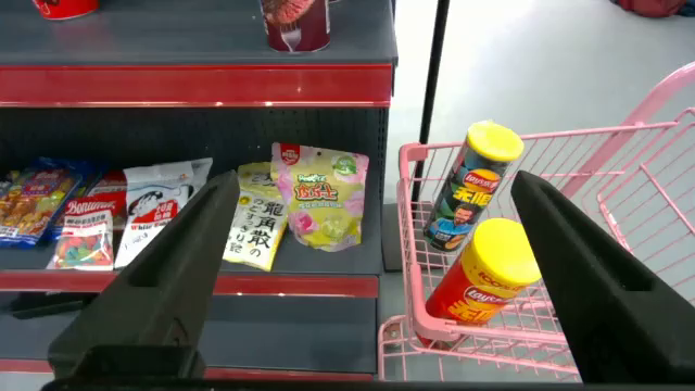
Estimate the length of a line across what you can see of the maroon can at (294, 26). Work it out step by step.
Physical size ≈ 5.9 cm
Opposite edges: (266, 26), (329, 26)
Apparent size = 329 - 266 = 63 px
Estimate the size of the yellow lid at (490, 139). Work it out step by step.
Physical size ≈ 6.8 cm
Opposite edges: (469, 129), (520, 154)
Apparent size = √((520 - 469)² + (154 - 129)²) = 57 px
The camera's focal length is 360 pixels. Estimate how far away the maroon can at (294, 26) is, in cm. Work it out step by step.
Depth = focal length × physical size / apparent size = 360 × 5.9 / 63 = 33.7 cm
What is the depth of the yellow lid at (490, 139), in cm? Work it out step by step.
Depth = focal length × physical size / apparent size = 360 × 6.8 / 57 = 42.9 cm
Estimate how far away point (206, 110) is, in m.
0.758
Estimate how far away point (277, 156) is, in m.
0.624
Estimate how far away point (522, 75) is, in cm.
212.5
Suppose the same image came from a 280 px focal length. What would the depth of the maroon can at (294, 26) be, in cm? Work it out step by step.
Depth = focal length × physical size / apparent size = 280 × 5.9 / 63 = 26.2 cm
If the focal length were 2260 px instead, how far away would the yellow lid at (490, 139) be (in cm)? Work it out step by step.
Depth = focal length × physical size / apparent size = 2260 × 6.8 / 57 = 269.6 cm
